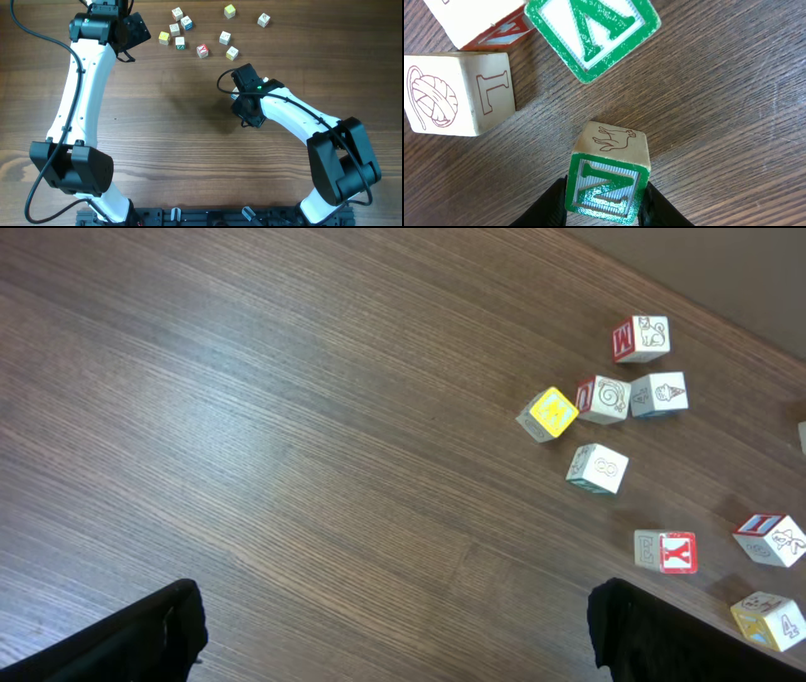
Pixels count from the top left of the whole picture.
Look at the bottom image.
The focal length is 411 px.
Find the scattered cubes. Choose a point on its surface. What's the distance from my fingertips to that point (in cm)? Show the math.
Where the fingertips would meet: pixel (400, 600), depth ≈ 9.5 cm
Scattered cubes: pixel (604, 398), depth ≈ 31.9 cm
Forward = object depth - fingertip depth = 31.9 - 9.5 = 22.4 cm
Right of the fingertips ≈ 15.8 cm
Down from the fingertips ≈ -7.9 cm
Straight-line distance = sqrt(forward^2 + right^2 + down^2) = sqrt(22.4^2 + 15.8^2 + (-7.9)^2) = 28.5 cm
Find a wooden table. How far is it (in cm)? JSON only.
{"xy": [252, 417], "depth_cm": 32.4}
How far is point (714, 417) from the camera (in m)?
0.358
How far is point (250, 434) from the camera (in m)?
0.323
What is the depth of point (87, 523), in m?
0.305
